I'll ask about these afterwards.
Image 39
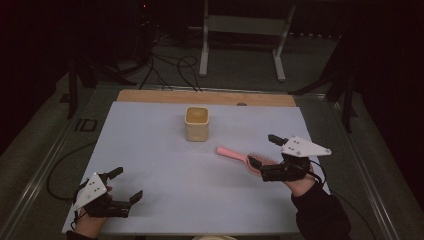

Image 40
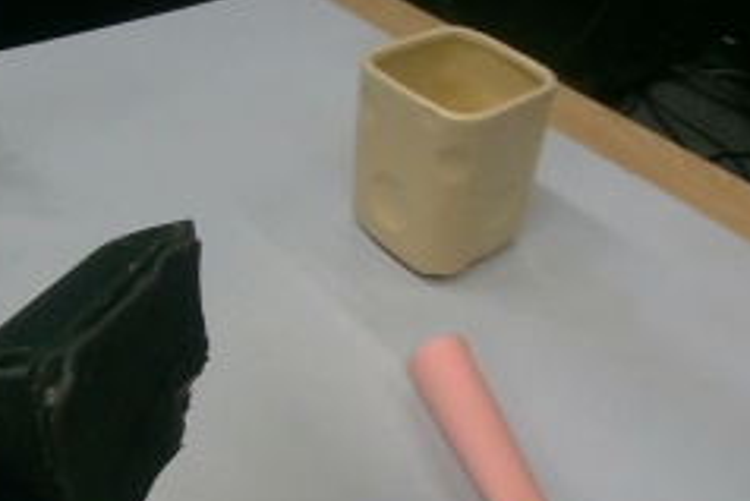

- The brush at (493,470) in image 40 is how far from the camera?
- The distance from the camera to the brush at (493,470) in image 40 comes out to 10.8 inches.
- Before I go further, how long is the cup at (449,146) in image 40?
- The overall length of the cup at (449,146) in image 40 works out to 5.4 inches.
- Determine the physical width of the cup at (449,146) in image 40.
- The breadth of the cup at (449,146) in image 40 is about 3.8 inches.
